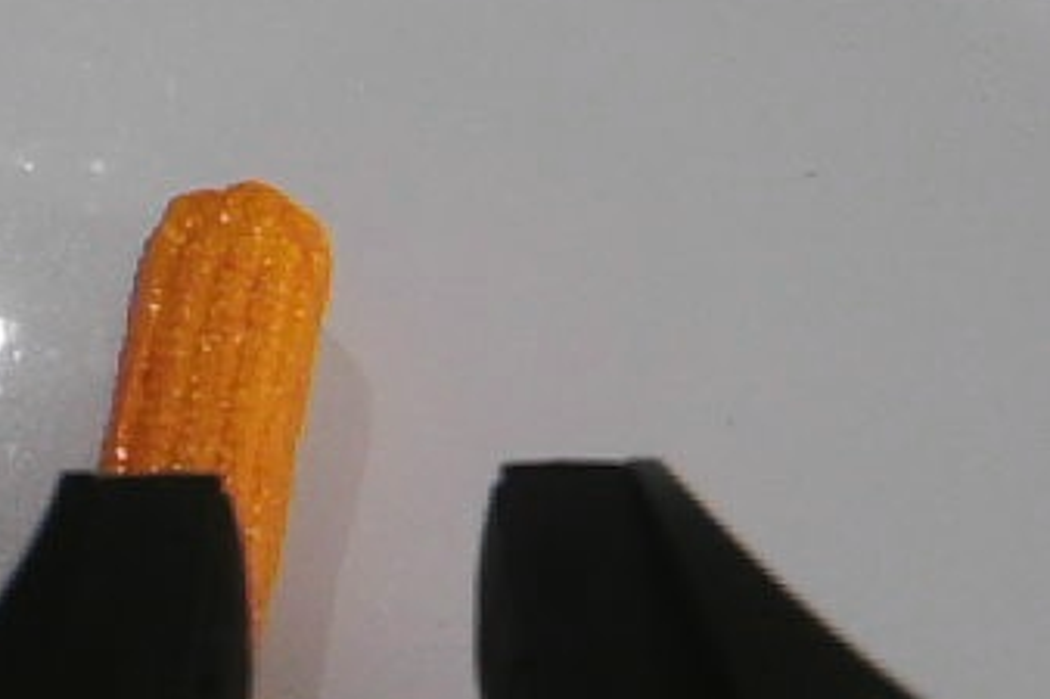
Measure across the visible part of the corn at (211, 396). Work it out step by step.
Physical size ≈ 4.2 cm
Endpoints: (119, 380), (302, 413)
Size in the image = sqrt((302 - 119)^2 + (413 - 380)^2) = 186 px
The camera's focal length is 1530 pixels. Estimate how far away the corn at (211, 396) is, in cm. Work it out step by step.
Distance from the camera = focal length * physical size / size in the image = 1530 * 4.2 / 186 = 34.5 cm
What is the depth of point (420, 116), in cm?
43.8
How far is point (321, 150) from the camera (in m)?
0.43
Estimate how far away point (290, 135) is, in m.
0.43
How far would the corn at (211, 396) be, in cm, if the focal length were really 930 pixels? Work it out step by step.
Distance from the camera = focal length * physical size / size in the image = 930 * 4.2 / 186 = 21.0 cm
